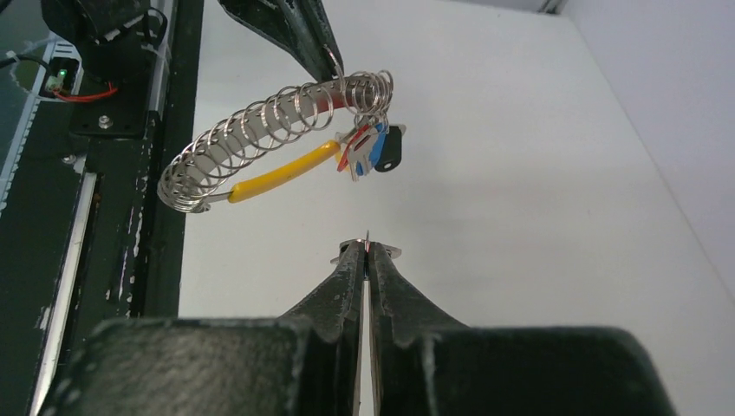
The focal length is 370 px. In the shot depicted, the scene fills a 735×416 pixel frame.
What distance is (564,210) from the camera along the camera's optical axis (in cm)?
52.0

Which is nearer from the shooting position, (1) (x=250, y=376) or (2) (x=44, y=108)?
(1) (x=250, y=376)

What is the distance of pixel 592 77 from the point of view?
0.686 meters

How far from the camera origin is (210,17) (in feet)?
1.753

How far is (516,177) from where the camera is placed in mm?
528

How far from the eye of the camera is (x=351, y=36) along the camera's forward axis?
1.918 ft

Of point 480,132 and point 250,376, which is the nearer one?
point 250,376

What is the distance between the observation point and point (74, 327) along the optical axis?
324 millimetres

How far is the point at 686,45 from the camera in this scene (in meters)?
0.562

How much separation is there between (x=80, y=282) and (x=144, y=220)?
0.078 meters

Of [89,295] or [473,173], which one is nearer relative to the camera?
[89,295]

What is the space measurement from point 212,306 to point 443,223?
0.902 ft

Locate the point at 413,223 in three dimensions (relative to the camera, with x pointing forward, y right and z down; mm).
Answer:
(453, 52, 18)

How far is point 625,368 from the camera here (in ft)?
0.103

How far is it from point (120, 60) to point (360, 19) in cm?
36.0

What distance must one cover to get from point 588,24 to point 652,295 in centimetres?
53.8

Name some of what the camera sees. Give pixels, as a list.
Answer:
- keyring (261, 130)

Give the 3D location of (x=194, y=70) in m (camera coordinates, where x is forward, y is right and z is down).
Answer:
(0.488, -0.232, -0.181)
